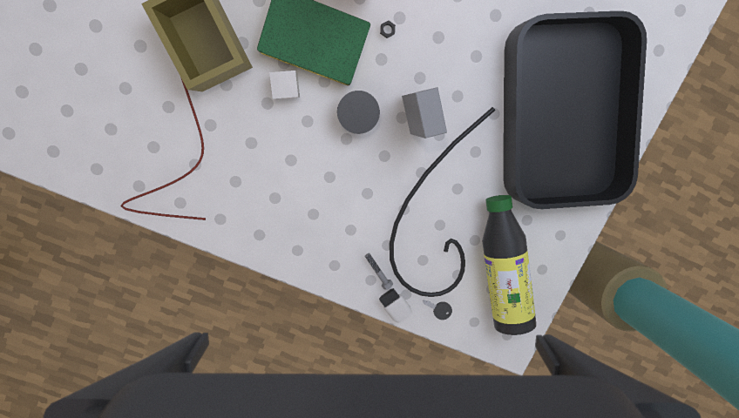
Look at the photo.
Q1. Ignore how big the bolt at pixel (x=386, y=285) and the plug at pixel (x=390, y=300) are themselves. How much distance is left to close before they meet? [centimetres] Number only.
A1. 0.5

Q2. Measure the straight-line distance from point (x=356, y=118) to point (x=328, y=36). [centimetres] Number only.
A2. 9.3

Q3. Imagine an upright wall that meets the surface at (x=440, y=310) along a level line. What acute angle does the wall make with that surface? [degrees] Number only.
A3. 90

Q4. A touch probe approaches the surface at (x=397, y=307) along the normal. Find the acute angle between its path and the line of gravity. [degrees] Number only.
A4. 1

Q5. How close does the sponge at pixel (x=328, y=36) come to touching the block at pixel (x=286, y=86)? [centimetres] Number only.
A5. 0.5

